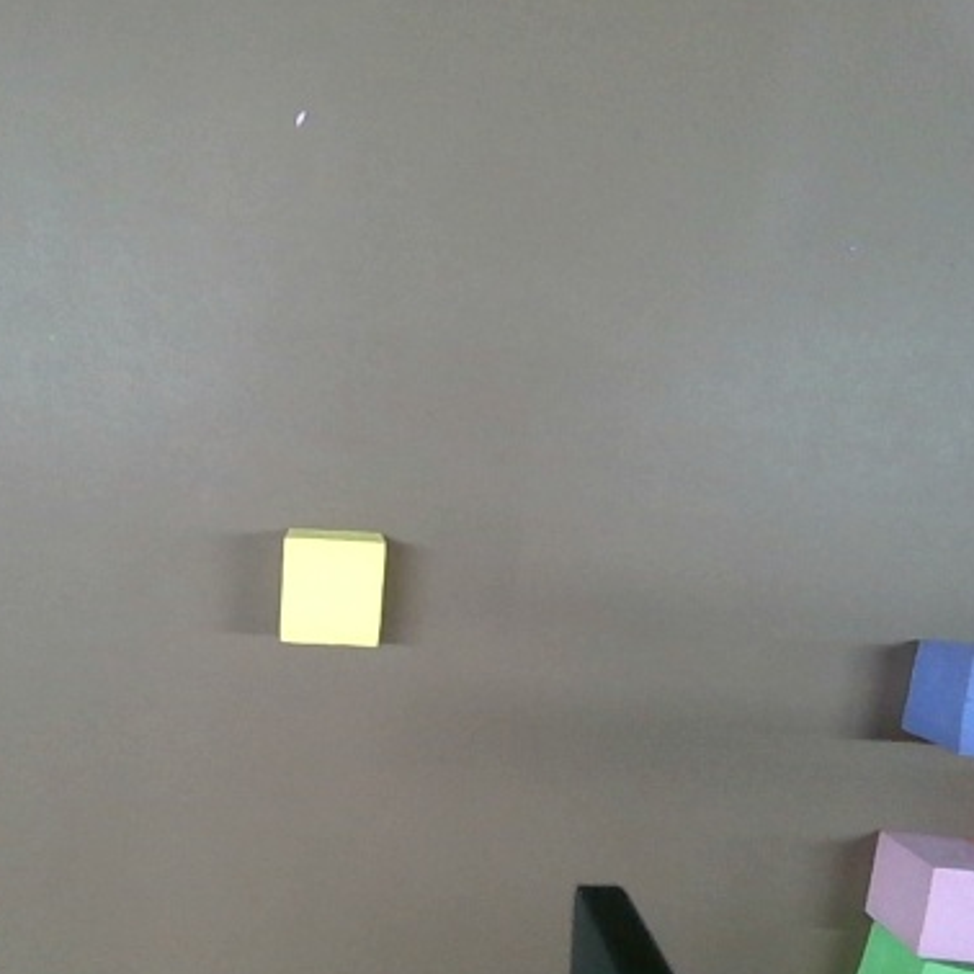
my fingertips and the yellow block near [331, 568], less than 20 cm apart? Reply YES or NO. NO.
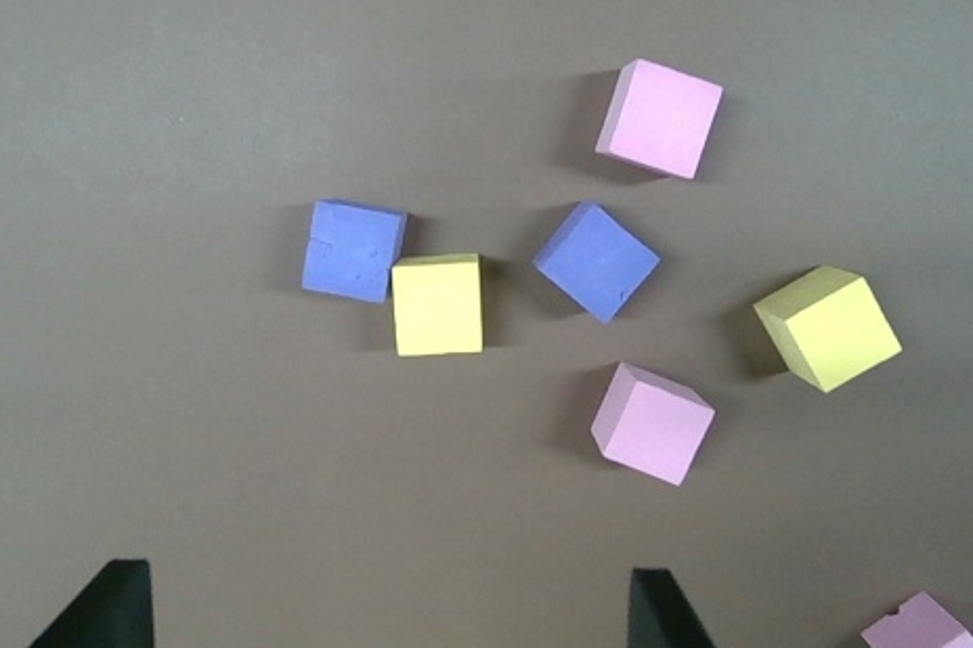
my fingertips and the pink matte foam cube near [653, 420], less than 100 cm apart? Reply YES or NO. YES.
